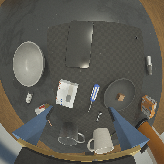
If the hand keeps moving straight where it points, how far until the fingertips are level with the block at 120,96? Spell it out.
nine centimetres
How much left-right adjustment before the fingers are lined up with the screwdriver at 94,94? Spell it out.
three centimetres right
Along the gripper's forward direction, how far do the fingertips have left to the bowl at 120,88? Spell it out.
eleven centimetres
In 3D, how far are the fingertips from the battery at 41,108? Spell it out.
nineteen centimetres
